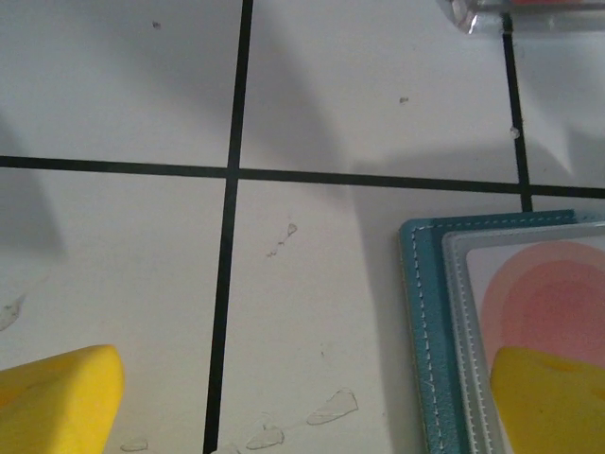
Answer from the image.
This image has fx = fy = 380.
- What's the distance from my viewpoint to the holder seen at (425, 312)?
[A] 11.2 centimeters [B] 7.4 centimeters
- [A] 11.2 centimeters
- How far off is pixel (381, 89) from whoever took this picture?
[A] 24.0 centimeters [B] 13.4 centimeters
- [B] 13.4 centimeters
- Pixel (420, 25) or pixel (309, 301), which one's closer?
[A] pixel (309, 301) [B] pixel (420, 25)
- [A] pixel (309, 301)
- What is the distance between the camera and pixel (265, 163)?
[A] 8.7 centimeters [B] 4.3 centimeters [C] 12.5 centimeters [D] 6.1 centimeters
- [C] 12.5 centimeters
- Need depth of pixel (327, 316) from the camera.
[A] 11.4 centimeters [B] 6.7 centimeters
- [A] 11.4 centimeters
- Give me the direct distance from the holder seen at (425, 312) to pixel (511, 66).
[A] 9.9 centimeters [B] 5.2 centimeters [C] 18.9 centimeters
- [A] 9.9 centimeters
